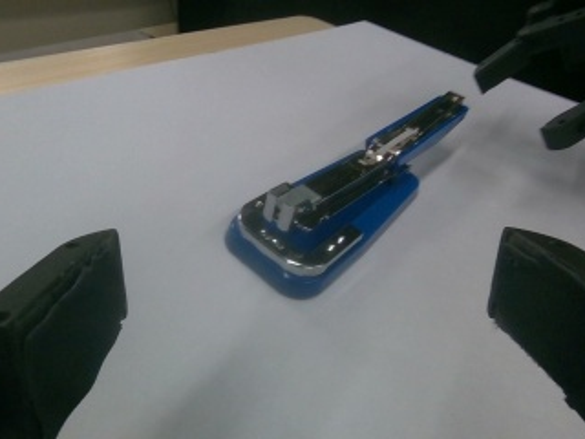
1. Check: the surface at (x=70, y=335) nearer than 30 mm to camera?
no
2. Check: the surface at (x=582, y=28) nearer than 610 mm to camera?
yes
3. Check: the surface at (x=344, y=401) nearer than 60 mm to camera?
no
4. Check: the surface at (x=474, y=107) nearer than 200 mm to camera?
no
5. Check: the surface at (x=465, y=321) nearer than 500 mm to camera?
yes
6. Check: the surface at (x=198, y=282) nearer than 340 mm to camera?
yes
